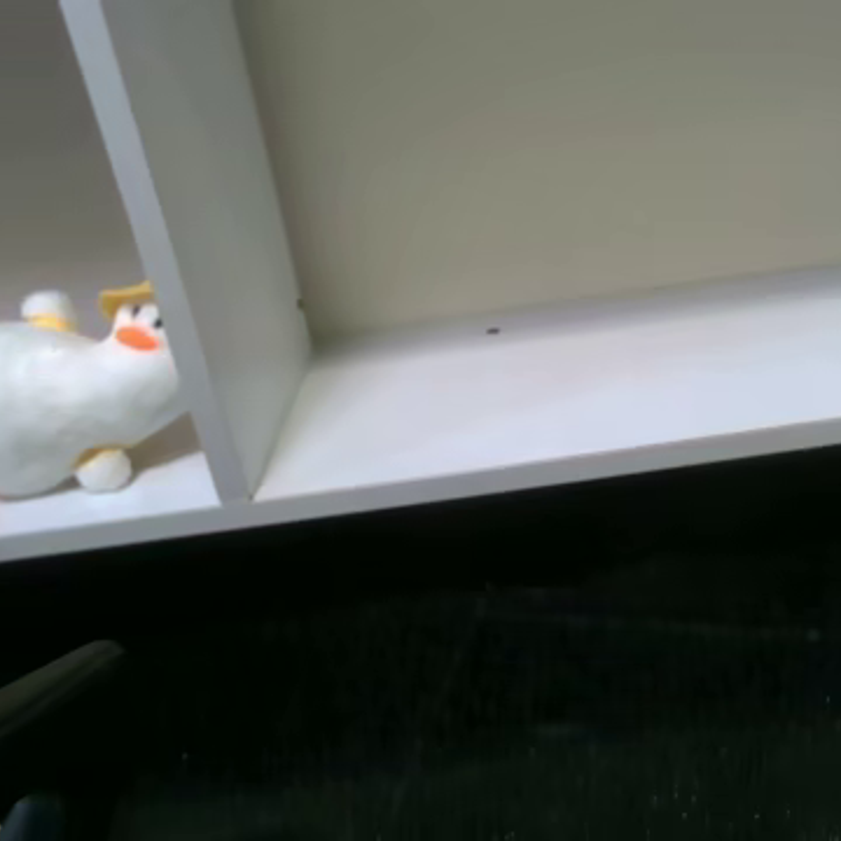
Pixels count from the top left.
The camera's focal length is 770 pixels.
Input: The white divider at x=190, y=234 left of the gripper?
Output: Yes
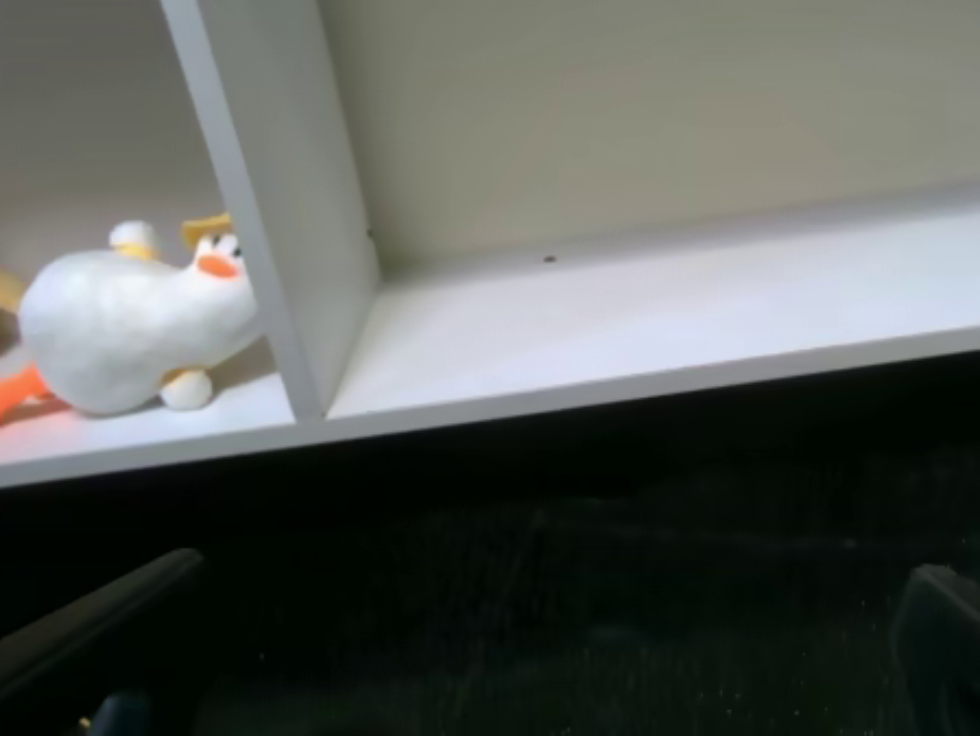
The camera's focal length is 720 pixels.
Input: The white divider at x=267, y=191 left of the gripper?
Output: Yes
